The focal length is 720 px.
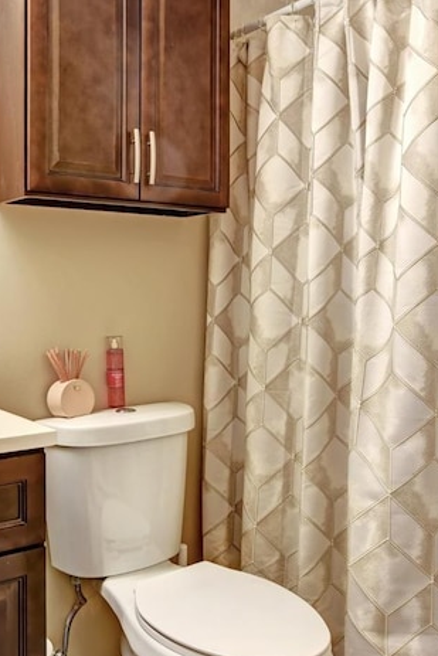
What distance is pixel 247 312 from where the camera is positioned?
7.20 feet

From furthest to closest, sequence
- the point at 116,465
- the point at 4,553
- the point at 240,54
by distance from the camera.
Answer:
the point at 240,54
the point at 116,465
the point at 4,553

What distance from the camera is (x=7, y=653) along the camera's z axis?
1257 mm

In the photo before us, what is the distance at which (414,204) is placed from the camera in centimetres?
168

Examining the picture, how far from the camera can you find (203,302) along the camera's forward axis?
2263mm

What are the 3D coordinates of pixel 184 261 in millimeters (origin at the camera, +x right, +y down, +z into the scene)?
(-109, -207, 2208)

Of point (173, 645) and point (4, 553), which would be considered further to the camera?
point (173, 645)

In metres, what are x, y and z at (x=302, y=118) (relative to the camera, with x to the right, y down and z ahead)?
(0.23, -0.59, 2.04)

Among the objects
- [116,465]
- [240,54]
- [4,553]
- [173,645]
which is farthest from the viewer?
[240,54]

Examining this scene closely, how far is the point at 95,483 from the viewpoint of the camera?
175 centimetres

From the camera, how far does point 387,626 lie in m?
1.75

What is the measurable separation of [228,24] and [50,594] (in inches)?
63.6

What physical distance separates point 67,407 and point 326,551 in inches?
31.1

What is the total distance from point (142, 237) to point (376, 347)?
29.3 inches

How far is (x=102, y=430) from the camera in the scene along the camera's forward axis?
68.2 inches

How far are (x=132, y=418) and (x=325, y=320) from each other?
0.57 meters

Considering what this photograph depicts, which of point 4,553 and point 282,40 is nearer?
point 4,553

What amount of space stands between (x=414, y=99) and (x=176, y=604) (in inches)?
49.6

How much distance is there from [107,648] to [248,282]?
3.71ft

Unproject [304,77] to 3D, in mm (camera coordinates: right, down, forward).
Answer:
(233, -705, 2022)

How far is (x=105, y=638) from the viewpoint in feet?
6.76

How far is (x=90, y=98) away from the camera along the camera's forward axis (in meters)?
1.68
